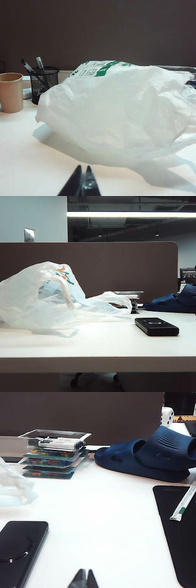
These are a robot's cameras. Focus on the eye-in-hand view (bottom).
Are my fingertips within 20 inches of the power bank near 6,558? Answer yes or no. Answer: Yes
